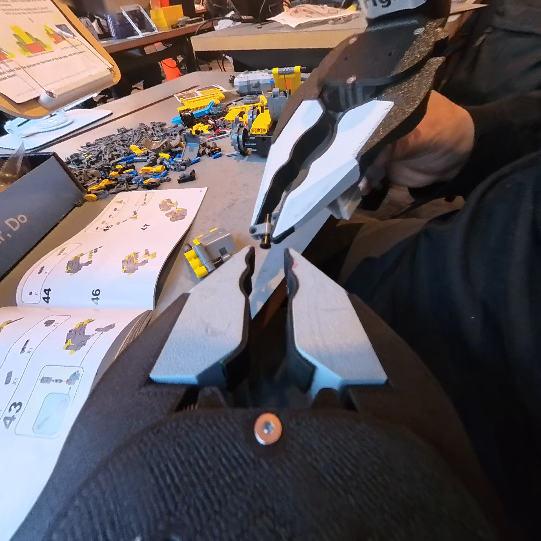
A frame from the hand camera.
What's the camera's distance to the table at pixel (234, 190)? Report lengths in inches. A rough figure will do. Answer in JSON.

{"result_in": 11}

What's the camera's distance to the booklet at pixel (102, 248)? Report lengths in inches. A rough figure will do. Answer in JSON.

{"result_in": 9}

What's the camera's distance to the grey-yellow block at pixel (211, 255)? Report lengths in inches. A rough figure will do. Answer in JSON.

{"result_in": 7}

